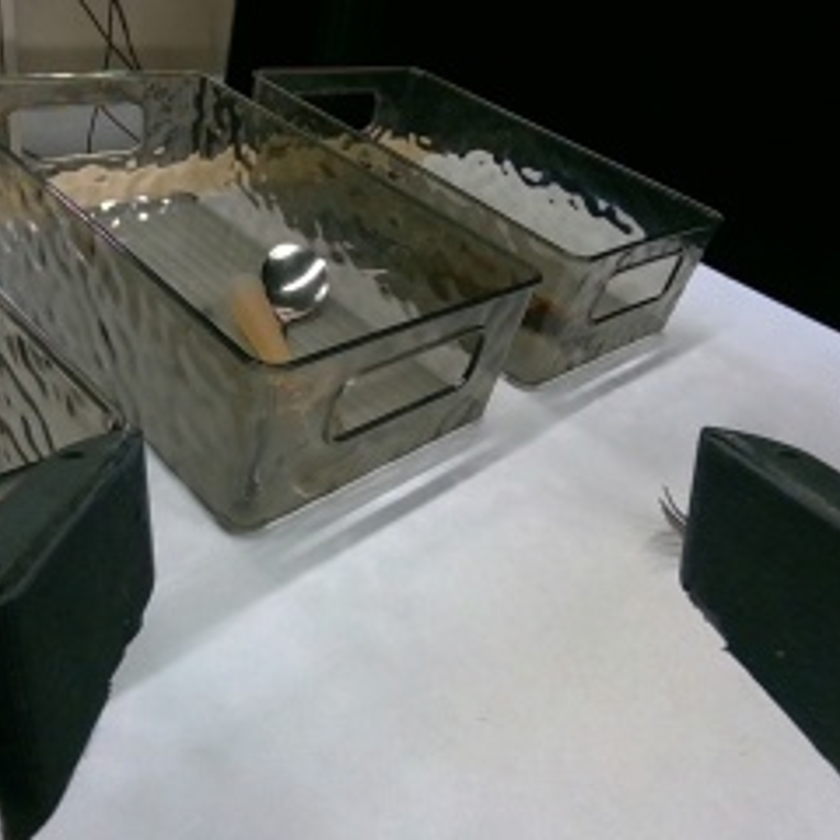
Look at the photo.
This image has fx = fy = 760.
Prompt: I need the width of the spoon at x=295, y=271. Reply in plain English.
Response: Edge to edge, the spoon at x=295, y=271 spans 3.2 cm.

